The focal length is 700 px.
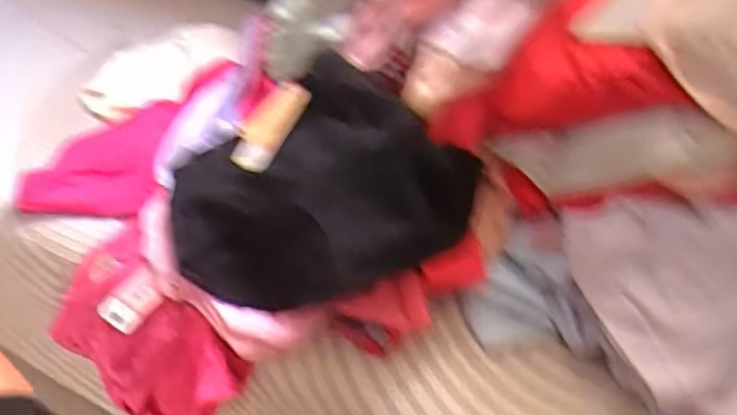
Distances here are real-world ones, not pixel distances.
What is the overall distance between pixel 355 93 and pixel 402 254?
164 millimetres

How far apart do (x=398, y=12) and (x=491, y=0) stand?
0.411ft

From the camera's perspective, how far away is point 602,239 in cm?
55.5

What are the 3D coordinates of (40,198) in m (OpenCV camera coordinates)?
(-0.332, -0.010, 0.710)

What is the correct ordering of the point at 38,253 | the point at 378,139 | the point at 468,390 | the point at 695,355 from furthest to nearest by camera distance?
the point at 38,253, the point at 378,139, the point at 468,390, the point at 695,355

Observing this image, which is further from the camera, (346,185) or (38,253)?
(38,253)

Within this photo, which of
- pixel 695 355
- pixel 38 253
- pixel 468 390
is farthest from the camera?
pixel 38 253

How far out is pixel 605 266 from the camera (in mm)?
548

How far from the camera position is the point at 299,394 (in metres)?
0.578

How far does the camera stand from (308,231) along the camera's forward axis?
0.573 metres

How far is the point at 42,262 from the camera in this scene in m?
0.691

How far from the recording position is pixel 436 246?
562 millimetres

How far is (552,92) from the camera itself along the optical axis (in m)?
0.561

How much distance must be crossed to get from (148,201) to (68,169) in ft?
0.387

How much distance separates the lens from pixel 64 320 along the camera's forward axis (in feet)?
2.225

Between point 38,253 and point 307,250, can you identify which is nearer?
point 307,250

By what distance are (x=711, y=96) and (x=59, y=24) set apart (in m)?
0.820

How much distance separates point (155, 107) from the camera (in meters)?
0.807

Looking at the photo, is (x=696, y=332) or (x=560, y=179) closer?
(x=696, y=332)

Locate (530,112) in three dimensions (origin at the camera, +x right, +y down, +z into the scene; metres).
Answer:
(0.134, -0.079, 0.579)

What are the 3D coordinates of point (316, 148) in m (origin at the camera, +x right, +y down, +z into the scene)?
(-0.046, -0.053, 0.626)

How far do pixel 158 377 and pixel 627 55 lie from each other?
0.479 meters

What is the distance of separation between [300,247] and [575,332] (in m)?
0.233
